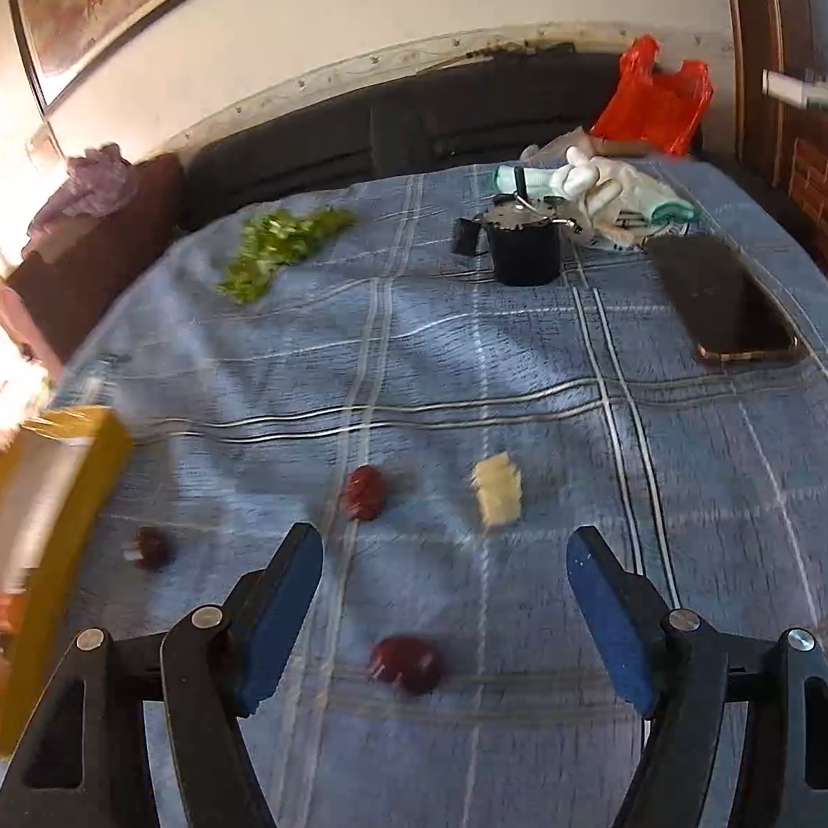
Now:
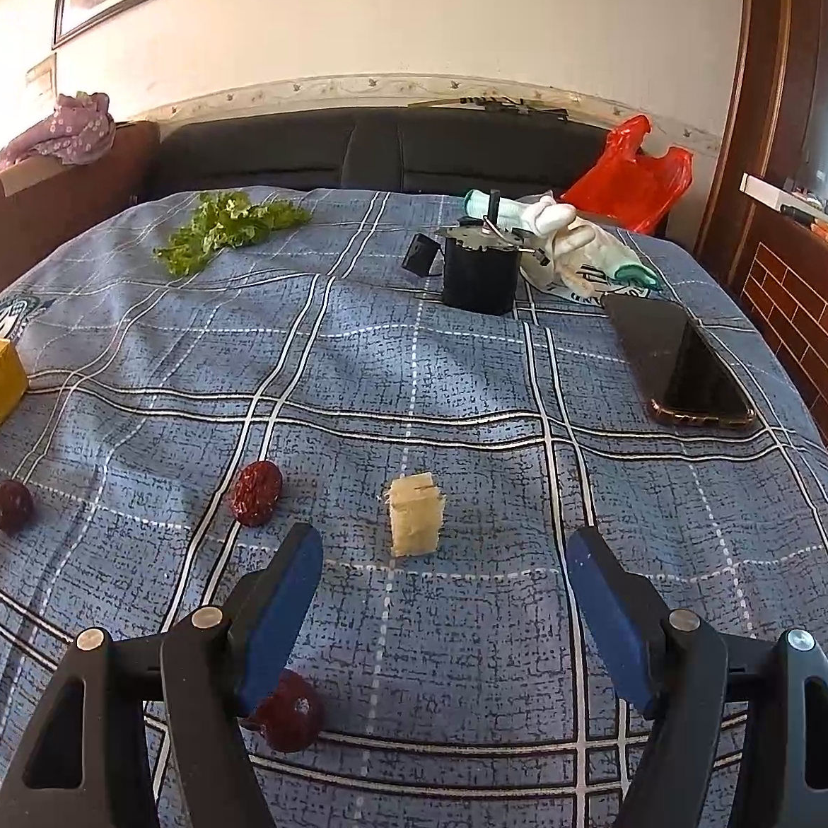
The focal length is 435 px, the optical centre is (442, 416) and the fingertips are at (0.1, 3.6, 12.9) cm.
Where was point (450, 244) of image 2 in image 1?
[488, 226]
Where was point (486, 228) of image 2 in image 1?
[518, 203]
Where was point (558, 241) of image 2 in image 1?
[590, 199]
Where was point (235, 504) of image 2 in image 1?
[350, 505]
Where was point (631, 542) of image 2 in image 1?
[686, 486]
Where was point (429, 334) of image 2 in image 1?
[488, 318]
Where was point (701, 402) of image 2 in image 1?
[746, 338]
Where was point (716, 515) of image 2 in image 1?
[766, 450]
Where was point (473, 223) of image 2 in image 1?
[506, 199]
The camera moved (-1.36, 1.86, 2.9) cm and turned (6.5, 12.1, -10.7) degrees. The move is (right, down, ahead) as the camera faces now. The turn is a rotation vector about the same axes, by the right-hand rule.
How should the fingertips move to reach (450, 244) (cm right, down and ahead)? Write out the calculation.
Match in image 1: (488, 226)
Lens distortion: small
Without the rotation = (488, 226) rotated by (-6.5, -12.1, 10.7) degrees = (425, 286)
Shift in y = 286 − 244 = 42 px
Pixels from centre = 286 − 416 = -130 px
Depth = (focal length × move down − pixels from centre × move ahead) ÷ shift = (435 × 1.86 − (-130) × 2.9) ÷ 42 = (809.1 − (-377)) ÷ 42 = 1186.1 ÷ 42 = 28.2 cm
Right of the camera ≈ 0.5 cm
Down from the camera ≈ -11.9 cm
Offset = (right, down, depth) − fingertips = (0.5, -11.9, 28.2) − (0.1, 3.6, 12.9) = (0.4, -15.5, 15.3) cm
If I closed now, would that point be between the fingertips? no
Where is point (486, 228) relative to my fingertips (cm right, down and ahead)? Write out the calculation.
Match in image 1: (518, 203)
Lens distortion: too large to triangulate
Depth by eye ≈ 29.9 cm
Right of the camera ≈ 3.3 cm
Down from the camera ≈ -14.0 cm
Offset = (right, down, depth) − fingertips = (3.3, -14.0, 29.9) − (0.1, 3.6, 12.9) = (3.2, -17.6, 17.0) cm
If I closed now, would that point be between the fingertips? no
